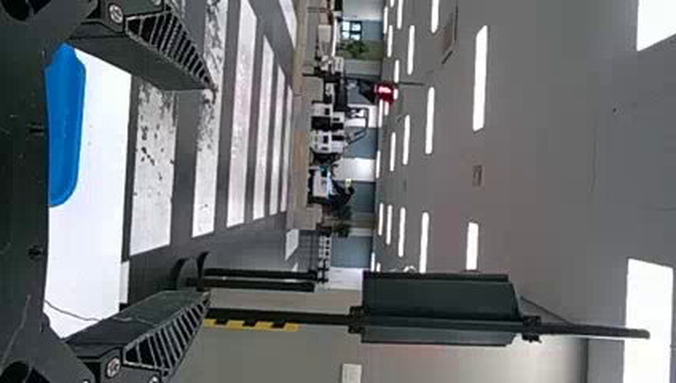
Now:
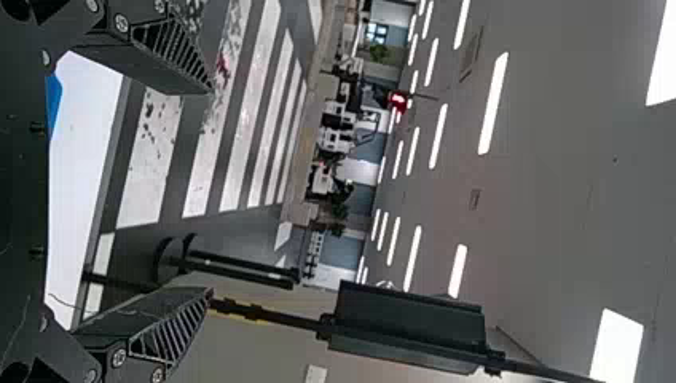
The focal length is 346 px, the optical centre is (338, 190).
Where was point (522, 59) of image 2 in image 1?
[502, 29]
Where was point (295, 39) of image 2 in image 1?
[274, 46]
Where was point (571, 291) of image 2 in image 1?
[591, 247]
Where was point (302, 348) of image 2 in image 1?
[334, 347]
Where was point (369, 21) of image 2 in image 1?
[342, 20]
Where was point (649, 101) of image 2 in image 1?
[640, 45]
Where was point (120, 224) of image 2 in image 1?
[133, 250]
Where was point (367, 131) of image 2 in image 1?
[358, 128]
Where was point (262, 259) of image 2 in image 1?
[276, 268]
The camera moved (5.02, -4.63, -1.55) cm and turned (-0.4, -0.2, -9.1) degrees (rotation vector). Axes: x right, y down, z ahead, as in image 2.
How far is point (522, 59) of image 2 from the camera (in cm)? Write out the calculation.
Match in image 1: (502, 29)
Lens distortion: small
Corrected for the turn = (502, 29) rotated by (0.4, 0.2, 9.1) degrees = (528, 54)
Parallax in x = 528 - 522 = 6 px, too small to triangulate
Estimated depth: about 373.3 cm
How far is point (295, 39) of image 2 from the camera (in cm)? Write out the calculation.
Match in image 1: (274, 46)
Lens distortion: small
Corrected for the turn = (274, 46) rotated by (0.4, 0.2, 9.1) degrees = (299, 35)
Parallax in x = 299 - 295 = 4 px, too small to triangulate
Estimated depth: about 461.2 cm
